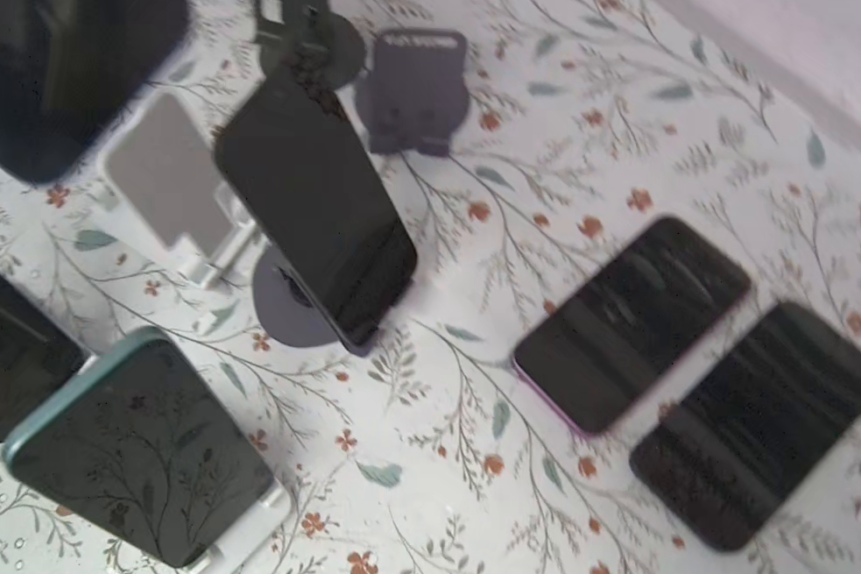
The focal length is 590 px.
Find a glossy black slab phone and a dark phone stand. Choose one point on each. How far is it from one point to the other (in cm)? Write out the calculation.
Glossy black slab phone: pixel (727, 457), depth ≈ 33.1 cm
Dark phone stand: pixel (294, 15), depth ≈ 40.9 cm
Difference across the image ≈ 37.3 cm
Depth difference = 40.9 - 33.1 = 7.8 cm
Straight-line distance = √(difference across the image² + depth difference²) = √(37.3² + 7.8²) = 38.1 cm
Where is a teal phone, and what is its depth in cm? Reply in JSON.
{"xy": [131, 445], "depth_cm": 23.5}
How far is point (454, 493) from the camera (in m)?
0.340
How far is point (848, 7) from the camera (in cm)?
40.6
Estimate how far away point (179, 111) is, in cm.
34.3
